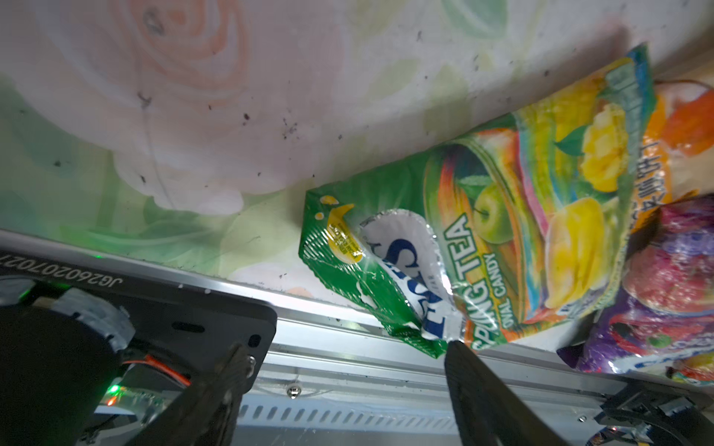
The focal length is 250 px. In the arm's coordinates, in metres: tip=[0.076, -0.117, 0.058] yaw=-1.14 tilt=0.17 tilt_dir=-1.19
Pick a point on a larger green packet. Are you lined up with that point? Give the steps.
Larger green packet: pixel (472, 239)
Going straight down, the gripper lands at: (330, 267)
Error right in the image ~ 0.057 m
Error up in the image ~ 0.033 m
Image right, in the arm's axes = (cos(yaw), sin(yaw)) = (cos(-1.14), sin(-1.14)) = (0.418, -0.909)
Image up, in the arm's axes = (-sin(yaw), cos(yaw)) = (0.909, 0.418)
Move = error right * image right + error up * image up = 0.057 * (0.418, -0.909) + 0.033 * (0.909, 0.418) = (0.054, -0.038) m
Target = tip + move = (0.076, -0.117) + (0.054, -0.038) = (0.130, -0.155) m
Length of the move = sqrt(0.054**2 + (-0.038)**2) = 0.066 m
Lined up (within 0.02 m)? 0.066 >= 0.02, so no
